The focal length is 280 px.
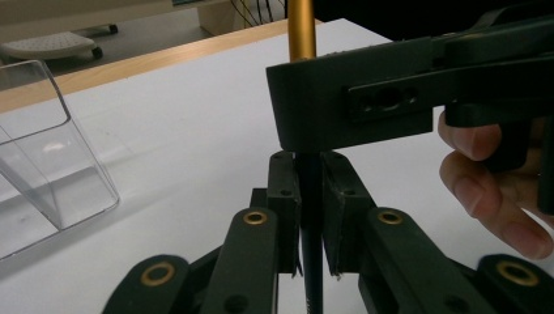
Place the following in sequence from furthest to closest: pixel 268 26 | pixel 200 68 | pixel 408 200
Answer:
pixel 268 26 → pixel 200 68 → pixel 408 200

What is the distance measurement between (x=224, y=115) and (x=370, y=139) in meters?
0.26

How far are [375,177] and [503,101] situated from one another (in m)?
0.20

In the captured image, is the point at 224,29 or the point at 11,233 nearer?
the point at 11,233

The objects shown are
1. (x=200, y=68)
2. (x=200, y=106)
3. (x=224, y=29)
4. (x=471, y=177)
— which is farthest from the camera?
(x=224, y=29)

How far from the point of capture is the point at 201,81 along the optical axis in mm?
361

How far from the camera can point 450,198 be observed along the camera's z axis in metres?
0.24

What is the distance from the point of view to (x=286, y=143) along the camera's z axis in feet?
0.26

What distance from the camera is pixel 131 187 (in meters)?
0.24

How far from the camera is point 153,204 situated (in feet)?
0.75

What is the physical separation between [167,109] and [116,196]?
12.7 centimetres

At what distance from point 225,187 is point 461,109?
0.666 feet

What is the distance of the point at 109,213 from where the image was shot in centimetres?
22.2

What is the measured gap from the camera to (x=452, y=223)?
226mm

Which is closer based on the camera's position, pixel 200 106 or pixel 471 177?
pixel 471 177

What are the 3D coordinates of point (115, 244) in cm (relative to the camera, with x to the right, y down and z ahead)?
(-11.8, 6.3, 20.5)

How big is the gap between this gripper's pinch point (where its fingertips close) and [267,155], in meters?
0.16

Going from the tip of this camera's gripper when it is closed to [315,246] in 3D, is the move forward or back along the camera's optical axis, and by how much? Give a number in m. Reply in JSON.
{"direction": "back", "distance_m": 0.018}

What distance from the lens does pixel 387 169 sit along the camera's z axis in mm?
266

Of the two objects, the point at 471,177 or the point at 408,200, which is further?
the point at 408,200

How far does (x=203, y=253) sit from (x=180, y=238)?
0.069 feet

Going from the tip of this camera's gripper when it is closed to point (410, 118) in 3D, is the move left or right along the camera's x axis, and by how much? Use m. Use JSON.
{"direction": "right", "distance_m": 0.025}

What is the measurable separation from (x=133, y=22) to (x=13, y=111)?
6.976 feet

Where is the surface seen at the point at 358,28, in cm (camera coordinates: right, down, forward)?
(14.5, -23.1, 50.6)

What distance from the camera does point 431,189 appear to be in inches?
9.86

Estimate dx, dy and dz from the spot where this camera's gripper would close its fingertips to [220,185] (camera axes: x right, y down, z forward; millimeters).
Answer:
(-59, 17, 133)

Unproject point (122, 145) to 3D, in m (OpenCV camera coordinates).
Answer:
(-0.152, -0.011, 0.275)
